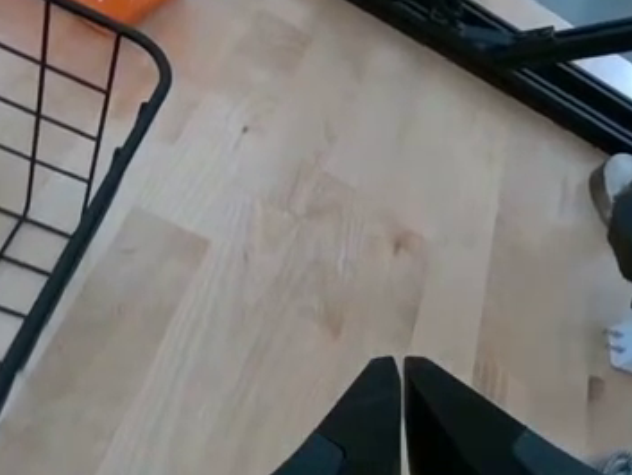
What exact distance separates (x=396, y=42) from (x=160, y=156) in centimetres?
25.8

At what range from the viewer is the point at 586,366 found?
40.9 cm

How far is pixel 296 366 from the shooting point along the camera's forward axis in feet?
1.08

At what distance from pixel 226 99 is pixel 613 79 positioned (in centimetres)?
45.4

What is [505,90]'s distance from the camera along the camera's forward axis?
54.1 cm

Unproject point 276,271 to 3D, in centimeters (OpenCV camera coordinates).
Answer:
(-2.4, 2.1, 35.5)

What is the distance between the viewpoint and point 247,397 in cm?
30.9

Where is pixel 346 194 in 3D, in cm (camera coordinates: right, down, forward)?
(2.2, -2.9, 40.7)

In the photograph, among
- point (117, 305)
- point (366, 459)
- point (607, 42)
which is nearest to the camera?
point (366, 459)

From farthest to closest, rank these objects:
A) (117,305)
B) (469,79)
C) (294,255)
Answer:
(469,79)
(294,255)
(117,305)

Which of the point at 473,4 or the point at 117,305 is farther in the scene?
the point at 473,4

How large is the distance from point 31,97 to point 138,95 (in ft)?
0.20

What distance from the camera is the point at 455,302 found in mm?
395

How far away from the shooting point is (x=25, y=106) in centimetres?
34.9

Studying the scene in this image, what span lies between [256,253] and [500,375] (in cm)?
18.0

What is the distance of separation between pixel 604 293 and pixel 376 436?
1.464 feet

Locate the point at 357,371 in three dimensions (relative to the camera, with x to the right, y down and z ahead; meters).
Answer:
(0.025, 0.080, 0.340)

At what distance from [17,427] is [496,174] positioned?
1.262 feet

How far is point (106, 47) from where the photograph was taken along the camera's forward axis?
0.40 meters

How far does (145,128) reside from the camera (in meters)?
0.22

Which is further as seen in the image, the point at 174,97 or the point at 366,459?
the point at 174,97

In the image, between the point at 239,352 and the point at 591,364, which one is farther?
the point at 591,364

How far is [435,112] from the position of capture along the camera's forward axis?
491mm
